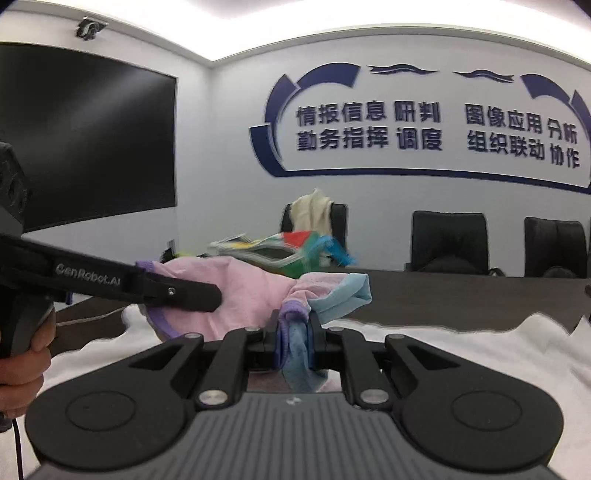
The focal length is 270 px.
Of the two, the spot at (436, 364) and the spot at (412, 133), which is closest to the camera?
the spot at (436, 364)
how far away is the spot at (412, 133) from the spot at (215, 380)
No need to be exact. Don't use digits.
two hundred forty-one centimetres
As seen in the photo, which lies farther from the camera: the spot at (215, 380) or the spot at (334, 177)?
the spot at (334, 177)
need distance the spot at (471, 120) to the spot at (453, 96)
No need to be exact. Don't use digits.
twenty-six centimetres
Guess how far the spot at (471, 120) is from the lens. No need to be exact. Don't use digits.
one hundred seventy-nine centimetres
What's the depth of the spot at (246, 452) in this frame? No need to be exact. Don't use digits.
four centimetres
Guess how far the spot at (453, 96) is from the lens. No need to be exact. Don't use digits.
one hundred eighty centimetres
